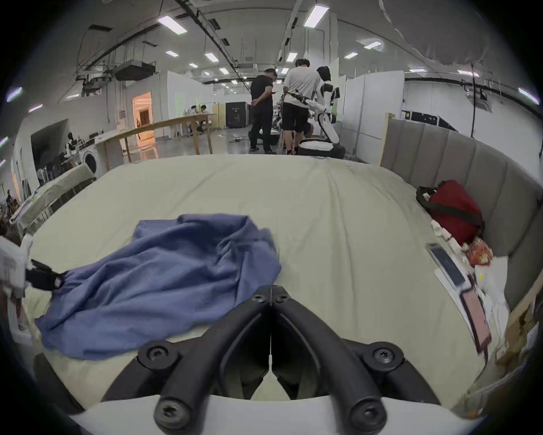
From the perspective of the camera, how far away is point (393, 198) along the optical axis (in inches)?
19.67

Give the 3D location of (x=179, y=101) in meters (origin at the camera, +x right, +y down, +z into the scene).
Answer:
(-3.941, -4.968, 5.160)

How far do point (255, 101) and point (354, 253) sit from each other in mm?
2705

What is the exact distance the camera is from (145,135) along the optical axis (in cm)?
539.9

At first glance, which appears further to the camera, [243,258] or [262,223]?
[262,223]

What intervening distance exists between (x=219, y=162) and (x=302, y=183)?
451mm

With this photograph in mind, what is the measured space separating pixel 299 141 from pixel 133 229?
2.548m

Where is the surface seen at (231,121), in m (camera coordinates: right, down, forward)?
(-1.802, -4.360, 6.538)

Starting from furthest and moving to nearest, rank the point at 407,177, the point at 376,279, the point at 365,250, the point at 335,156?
the point at 335,156 → the point at 407,177 → the point at 365,250 → the point at 376,279

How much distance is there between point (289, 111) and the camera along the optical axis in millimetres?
2073

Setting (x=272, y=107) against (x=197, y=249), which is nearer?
(x=197, y=249)

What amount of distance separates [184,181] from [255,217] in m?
0.373

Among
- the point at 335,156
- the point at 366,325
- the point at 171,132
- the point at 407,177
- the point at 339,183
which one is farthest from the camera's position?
the point at 171,132

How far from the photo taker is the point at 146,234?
0.918 ft

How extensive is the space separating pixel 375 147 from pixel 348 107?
1.287m

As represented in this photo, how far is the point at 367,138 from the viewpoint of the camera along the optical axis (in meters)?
2.424

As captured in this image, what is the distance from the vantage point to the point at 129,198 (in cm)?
44.9

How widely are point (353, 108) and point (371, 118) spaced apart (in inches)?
26.39

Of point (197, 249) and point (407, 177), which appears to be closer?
point (197, 249)

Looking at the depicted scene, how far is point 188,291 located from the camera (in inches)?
7.63

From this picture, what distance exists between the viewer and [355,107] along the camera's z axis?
8.362 ft

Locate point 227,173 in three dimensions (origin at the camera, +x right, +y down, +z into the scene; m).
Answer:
(-0.178, -0.177, 0.632)

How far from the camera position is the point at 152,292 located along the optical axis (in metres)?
0.182
